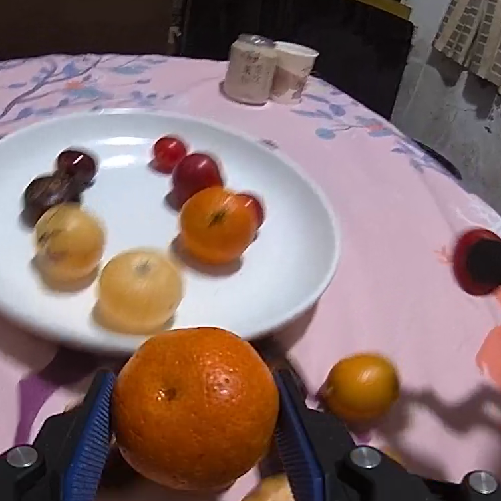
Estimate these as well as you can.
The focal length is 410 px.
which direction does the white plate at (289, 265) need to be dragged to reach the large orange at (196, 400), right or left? left
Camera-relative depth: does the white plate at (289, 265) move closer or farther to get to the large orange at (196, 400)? closer
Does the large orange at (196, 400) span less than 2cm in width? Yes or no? no
